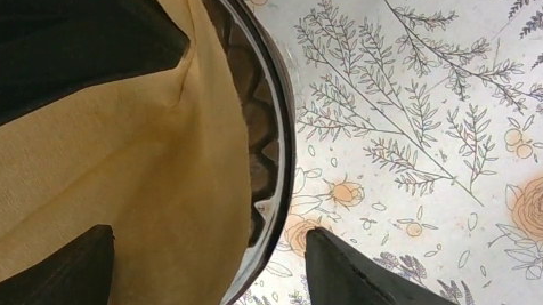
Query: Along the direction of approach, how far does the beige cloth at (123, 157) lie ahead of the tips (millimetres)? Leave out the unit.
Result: 20
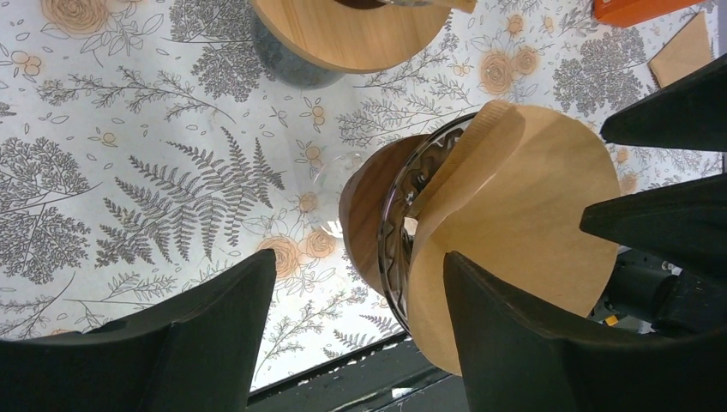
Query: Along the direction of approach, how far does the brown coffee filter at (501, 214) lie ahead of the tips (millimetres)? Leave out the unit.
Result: 24
